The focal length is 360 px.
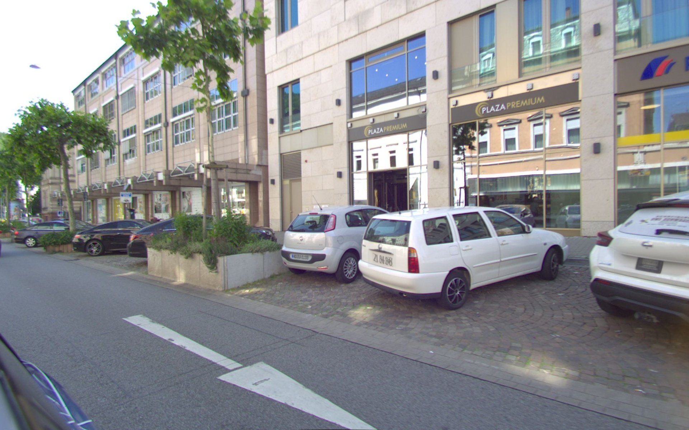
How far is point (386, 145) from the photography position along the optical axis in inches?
1708

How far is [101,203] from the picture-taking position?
41.1 meters

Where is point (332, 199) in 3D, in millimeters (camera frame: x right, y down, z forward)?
(-333, -683, 17157)

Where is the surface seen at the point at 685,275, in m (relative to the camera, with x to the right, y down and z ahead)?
(3.30, 0.57, 3.41)

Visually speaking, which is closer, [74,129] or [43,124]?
[43,124]

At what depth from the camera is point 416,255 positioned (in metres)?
4.97

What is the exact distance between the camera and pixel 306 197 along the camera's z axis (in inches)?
722

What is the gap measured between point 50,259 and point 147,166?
676 inches

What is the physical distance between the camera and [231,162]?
22.3m

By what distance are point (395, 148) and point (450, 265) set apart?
127ft

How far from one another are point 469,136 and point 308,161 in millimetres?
10548

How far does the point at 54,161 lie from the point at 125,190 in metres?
11.2

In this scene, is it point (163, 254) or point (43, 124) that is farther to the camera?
point (43, 124)

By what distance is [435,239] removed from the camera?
514cm

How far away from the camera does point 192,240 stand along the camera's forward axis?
27.9ft

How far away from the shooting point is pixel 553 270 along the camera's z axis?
6.31 m

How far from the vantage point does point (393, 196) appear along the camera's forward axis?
1771 cm

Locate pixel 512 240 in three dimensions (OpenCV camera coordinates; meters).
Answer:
(2.82, 0.43, 5.82)

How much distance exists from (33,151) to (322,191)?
14.0m

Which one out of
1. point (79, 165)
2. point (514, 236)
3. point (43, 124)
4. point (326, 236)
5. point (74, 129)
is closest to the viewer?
point (514, 236)

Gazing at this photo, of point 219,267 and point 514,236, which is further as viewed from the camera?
point 219,267

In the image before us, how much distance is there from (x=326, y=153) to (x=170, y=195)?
17.4 metres

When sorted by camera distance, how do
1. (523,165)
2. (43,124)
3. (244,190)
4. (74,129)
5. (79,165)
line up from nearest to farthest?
(43,124) → (74,129) → (244,190) → (523,165) → (79,165)
